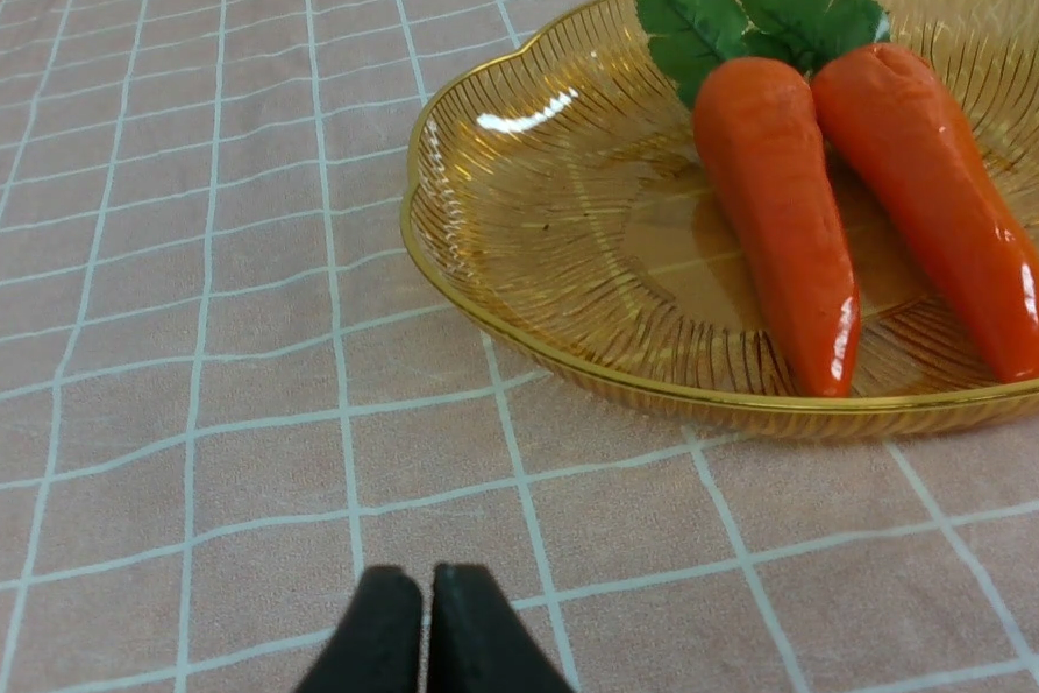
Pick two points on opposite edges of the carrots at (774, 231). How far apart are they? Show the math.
Physical size ≈ 3.1 cm
Opposite edges: (737, 240), (840, 216)
Size in pixels = sqrt((840 - 737)^2 + (240 - 216)^2) = 106 px
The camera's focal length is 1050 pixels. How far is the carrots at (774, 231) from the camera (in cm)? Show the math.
Distance from the camera = focal length * physical size / size in pixels = 1050 * 3.1 / 106 = 30.7 cm
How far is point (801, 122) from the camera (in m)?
0.329
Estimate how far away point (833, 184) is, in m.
0.349
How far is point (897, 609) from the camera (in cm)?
24.2
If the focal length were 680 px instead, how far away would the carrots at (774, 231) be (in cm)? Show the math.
Distance from the camera = focal length * physical size / size in pixels = 680 * 3.1 / 106 = 19.9 cm
